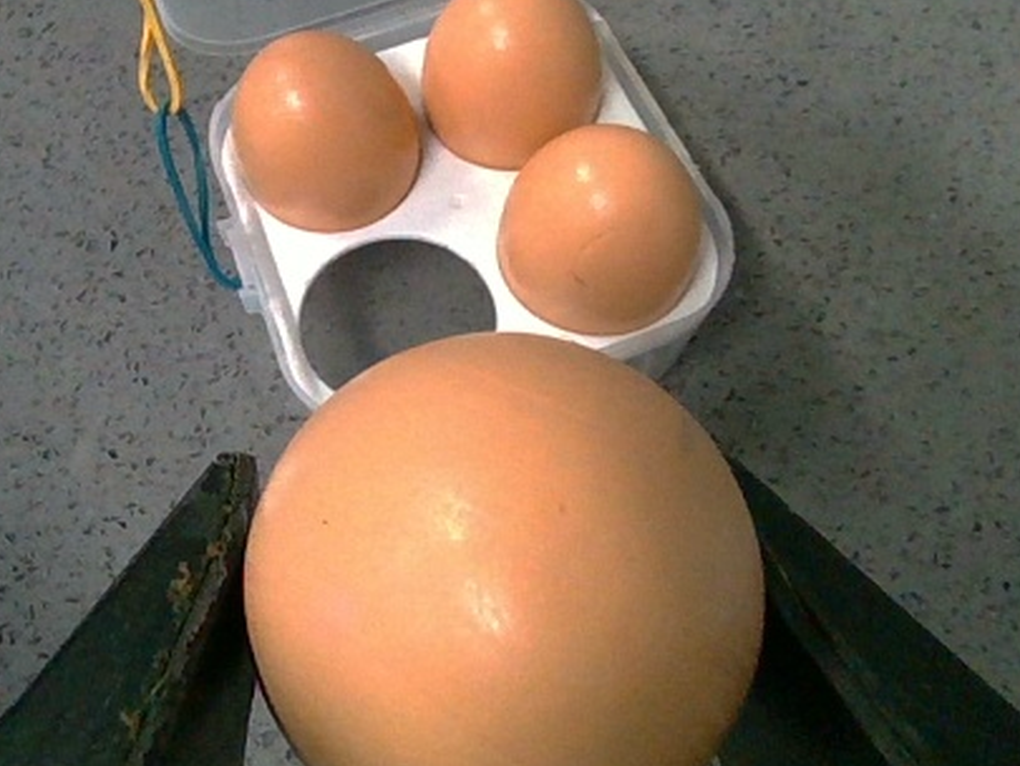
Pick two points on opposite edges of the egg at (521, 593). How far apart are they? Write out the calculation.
Physical size ≈ 4.0 cm
Opposite edges: (245, 593), (764, 593)
Size in the image = 764 − 245 = 519 px
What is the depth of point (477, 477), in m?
0.072
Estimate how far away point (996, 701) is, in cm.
6.7
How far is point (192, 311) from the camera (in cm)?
24.9
